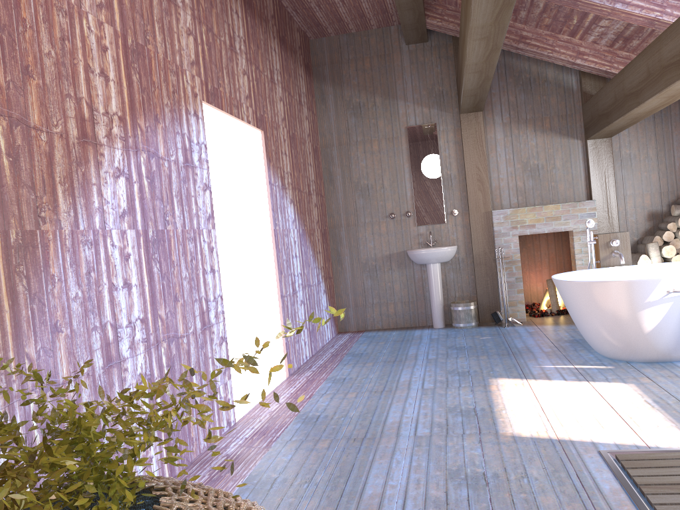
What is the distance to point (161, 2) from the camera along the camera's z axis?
3.43m

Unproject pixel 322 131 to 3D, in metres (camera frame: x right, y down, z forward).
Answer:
(-0.22, -1.53, 7.27)

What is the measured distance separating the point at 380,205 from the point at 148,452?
4.81 meters

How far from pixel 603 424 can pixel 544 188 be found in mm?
4127

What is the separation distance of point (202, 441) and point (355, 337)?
358 cm

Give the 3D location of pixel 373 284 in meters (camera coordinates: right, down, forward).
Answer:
(0.41, 0.36, 7.24)

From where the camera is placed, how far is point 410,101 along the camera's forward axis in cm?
707

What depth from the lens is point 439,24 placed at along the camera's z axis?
248 inches

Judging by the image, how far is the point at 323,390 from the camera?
14.8 feet

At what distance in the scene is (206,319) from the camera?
363cm

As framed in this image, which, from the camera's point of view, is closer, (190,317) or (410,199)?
(190,317)

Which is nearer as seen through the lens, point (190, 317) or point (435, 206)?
point (190, 317)

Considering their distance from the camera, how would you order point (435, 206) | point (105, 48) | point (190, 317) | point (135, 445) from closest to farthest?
1. point (135, 445)
2. point (105, 48)
3. point (190, 317)
4. point (435, 206)

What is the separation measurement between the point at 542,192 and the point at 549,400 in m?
3.67

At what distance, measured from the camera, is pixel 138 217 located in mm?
2968

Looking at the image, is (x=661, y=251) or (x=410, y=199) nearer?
(x=661, y=251)

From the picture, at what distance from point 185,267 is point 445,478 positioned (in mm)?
1828

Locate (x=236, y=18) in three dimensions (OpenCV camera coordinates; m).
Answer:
(-0.83, -1.88, 4.68)

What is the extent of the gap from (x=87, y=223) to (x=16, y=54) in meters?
0.71

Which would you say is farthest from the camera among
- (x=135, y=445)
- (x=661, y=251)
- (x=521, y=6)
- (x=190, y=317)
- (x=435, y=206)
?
(x=435, y=206)

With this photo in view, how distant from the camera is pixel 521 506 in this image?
2364 millimetres

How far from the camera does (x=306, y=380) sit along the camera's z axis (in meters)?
4.92

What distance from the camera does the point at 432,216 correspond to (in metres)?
7.04
